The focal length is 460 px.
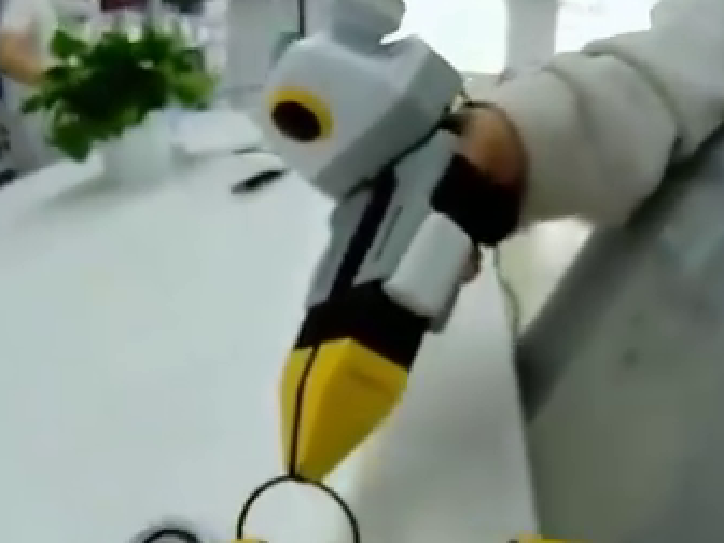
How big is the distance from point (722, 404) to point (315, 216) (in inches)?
18.35

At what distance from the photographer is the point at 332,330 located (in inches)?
6.21

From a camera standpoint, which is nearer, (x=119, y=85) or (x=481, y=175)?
(x=481, y=175)

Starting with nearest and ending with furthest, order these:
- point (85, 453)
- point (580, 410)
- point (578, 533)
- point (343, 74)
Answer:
point (343, 74) < point (578, 533) < point (85, 453) < point (580, 410)

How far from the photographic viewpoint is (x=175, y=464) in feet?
0.70

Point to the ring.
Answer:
(300, 483)

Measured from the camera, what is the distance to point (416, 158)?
180mm

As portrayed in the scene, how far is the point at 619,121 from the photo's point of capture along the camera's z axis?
204 mm

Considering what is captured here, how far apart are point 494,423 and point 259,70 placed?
5.36 meters

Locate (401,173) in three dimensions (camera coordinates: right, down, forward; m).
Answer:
(0.016, -0.040, 0.182)

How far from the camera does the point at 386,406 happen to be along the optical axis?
0.476 feet

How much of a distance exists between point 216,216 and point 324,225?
0.15 meters

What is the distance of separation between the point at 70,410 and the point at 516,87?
324 millimetres

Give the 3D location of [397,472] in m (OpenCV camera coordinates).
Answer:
(0.017, 0.099, 0.211)

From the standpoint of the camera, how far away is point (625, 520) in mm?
168

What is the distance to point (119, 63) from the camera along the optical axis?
0.63 metres

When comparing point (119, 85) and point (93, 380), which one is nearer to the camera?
point (93, 380)

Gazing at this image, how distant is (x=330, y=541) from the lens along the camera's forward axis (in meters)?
0.17
